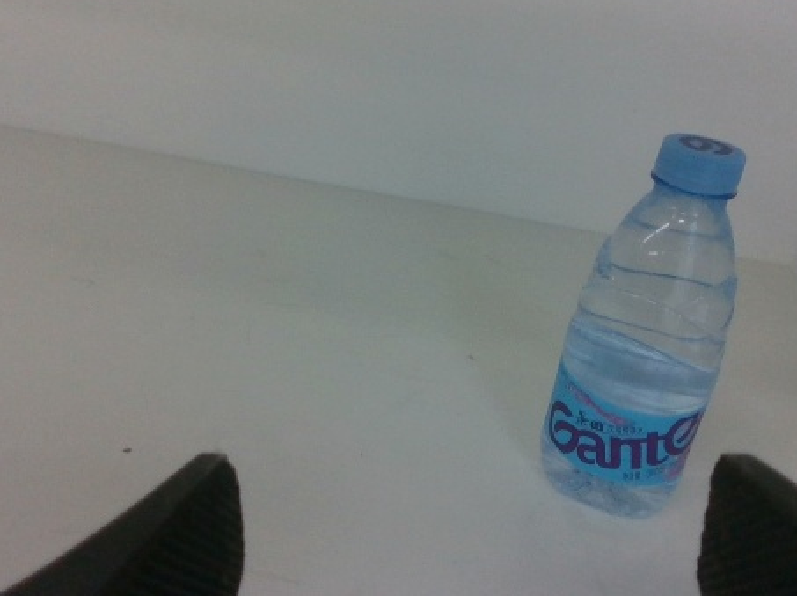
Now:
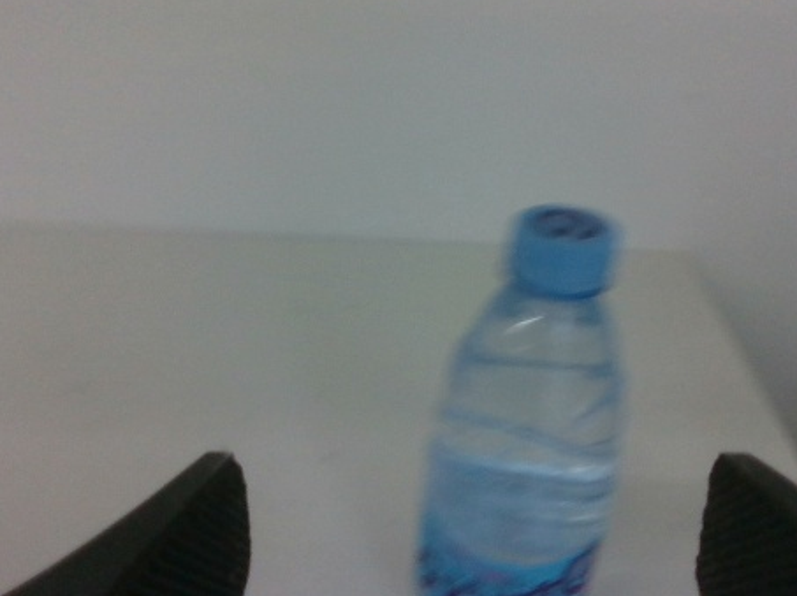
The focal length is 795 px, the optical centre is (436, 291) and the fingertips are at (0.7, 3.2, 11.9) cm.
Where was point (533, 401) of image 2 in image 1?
[664, 278]
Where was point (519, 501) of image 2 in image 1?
[641, 363]
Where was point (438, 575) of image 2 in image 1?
[566, 422]
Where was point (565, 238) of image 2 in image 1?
[703, 152]
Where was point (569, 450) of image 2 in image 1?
[688, 324]
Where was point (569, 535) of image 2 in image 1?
[677, 400]
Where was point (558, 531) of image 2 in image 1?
[669, 395]
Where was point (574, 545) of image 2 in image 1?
[681, 410]
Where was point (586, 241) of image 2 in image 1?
[721, 156]
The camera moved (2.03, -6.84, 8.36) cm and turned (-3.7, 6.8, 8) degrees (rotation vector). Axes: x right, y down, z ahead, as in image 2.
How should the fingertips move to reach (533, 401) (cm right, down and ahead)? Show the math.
Same point in image 1: (664, 278)
Lens distortion: small
Without the rotation = (664, 278) rotated by (3.7, -6.8, -8) degrees = (558, 203)
Parallax in y = 203 - 401 = -198 px
Pixels from centre = 203 - 291 = -88 px
Depth = (focal length * move down - pixels from centre * move ahead) / parallax = (795 * (-6.84) - (-88) * 8.36) / (-198) = (-5437.8 - (-735.68)) / (-198) = -4702.12 / (-198) = 23.7 cm
Right of the camera = (x - centre x) * depth / focal length = (533 - 436) * 23.7 / 795 = 2.9 cm
Down from the camera = (y - centre y) * depth / focal length = (401 - 291) * 23.7 / 795 = 3.3 cm
Offset = (right, down, depth) - fingertips = (2.9, 3.3, 23.7) - (0.7, 3.2, 11.9) = (2.2, 0.1, 11.8) cm
Would closing now pinch that exact spot? no
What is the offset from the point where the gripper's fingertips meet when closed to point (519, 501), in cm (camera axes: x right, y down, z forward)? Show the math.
Same point in image 1: (641, 363)
Lens distortion: small
Without the rotation = (641, 363) rotated by (3.7, -6.8, -8) degrees = (547, 289)
Parallax in y = 289 - 501 = -212 px
Pixels from centre = 289 - 291 = -2 px
Depth = (focal length * move down - pixels from centre * move ahead) / parallax = (795 * (-6.84) - (-2) * 8.36) / (-212) = (-5437.8 - (-16.72)) / (-212) = -5421.08 / (-212) = 25.6 cm
Right of the camera = (x - centre x) * depth / focal length = (519 - 436) * 25.6 / 795 = 2.7 cm
Down from the camera = (y - centre y) * depth / focal length = (501 - 291) * 25.6 / 795 = 6.8 cm
Offset = (right, down, depth) - fingertips = (2.7, 6.8, 25.6) - (0.7, 3.2, 11.9) = (2.0, 3.6, 13.7) cm
Would closing now pinch that exact spot? no
